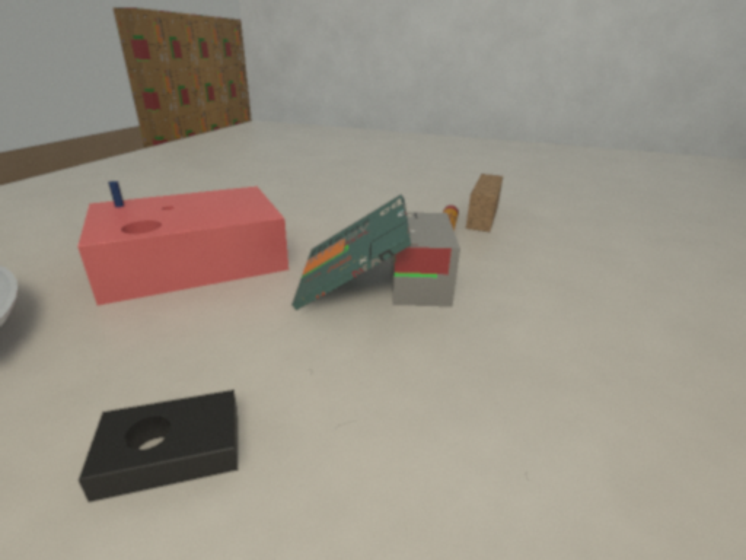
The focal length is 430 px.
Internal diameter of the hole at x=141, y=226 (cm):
3
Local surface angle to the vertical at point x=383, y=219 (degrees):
56
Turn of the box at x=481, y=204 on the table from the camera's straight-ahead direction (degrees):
19
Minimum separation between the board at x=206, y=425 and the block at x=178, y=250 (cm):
14
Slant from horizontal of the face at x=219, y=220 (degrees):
2
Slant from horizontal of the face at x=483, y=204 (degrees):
90
